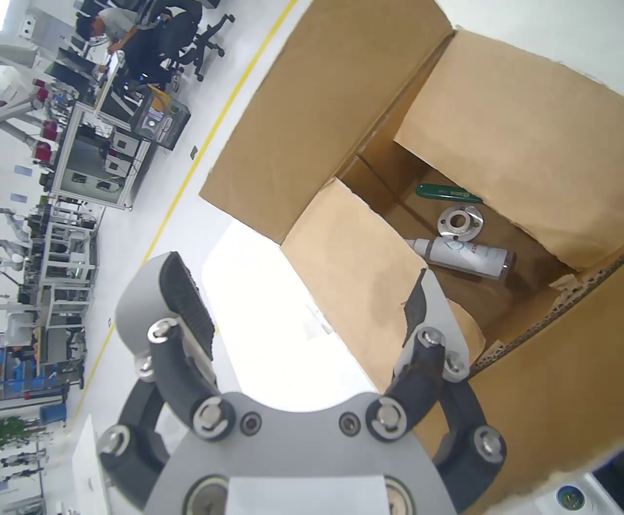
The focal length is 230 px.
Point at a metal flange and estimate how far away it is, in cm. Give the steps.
Pixel: (458, 221)
Endpoints: (456, 240), (464, 204)
Apparent span = √((464 − 456)² + (240 − 204)²) = 37 px
Actual span ≈ 5.4 cm
Depth = focal length × actual span / apparent span = 230 × 5.4 / 37 = 33.6 cm
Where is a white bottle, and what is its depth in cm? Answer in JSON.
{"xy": [463, 254], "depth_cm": 30.3}
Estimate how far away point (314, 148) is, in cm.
27.5
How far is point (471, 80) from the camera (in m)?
0.204
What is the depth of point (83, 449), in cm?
131.5
